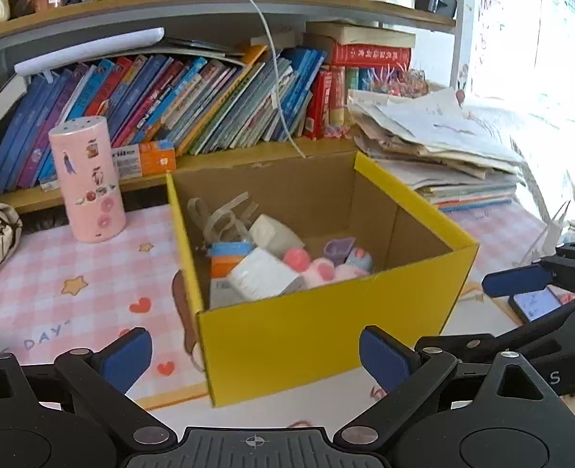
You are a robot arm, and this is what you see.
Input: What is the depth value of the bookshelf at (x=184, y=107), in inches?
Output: Close to 22.4 in.
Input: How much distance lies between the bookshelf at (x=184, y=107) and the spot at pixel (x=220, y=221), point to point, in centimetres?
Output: About 28.4 cm, straight-line.
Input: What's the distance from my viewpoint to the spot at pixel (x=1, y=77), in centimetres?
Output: That's 51.4 cm.
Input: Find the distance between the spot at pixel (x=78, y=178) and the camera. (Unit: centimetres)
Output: Close to 39.5 cm.
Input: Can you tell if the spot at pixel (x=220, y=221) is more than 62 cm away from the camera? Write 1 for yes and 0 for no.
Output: 0
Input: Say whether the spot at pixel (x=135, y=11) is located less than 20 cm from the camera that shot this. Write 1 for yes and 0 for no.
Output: 0
